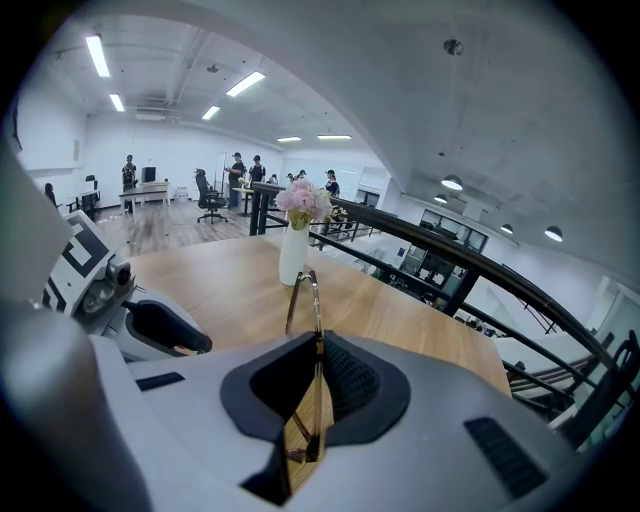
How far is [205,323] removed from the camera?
253 millimetres

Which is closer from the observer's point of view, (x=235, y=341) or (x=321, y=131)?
(x=235, y=341)

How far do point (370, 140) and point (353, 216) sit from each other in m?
2.42

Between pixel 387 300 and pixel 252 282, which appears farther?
pixel 387 300

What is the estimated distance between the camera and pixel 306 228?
391mm

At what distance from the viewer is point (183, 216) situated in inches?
110.19

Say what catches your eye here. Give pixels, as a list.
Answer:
- glasses (319, 318)

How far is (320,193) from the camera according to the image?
0.29 metres

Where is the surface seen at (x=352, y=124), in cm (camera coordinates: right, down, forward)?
(45.3, -195.0, 179.2)

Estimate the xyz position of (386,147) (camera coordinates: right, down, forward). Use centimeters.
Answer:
(129.7, -218.4, 251.1)

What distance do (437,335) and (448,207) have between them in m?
6.42

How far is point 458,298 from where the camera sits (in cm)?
52.4

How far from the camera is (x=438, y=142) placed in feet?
7.76

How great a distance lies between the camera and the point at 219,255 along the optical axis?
0.50 m

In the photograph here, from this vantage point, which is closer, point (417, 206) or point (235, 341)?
point (235, 341)

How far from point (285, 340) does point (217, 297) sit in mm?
338

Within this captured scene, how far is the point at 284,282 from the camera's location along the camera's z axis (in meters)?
0.45

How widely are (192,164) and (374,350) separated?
6.05 meters
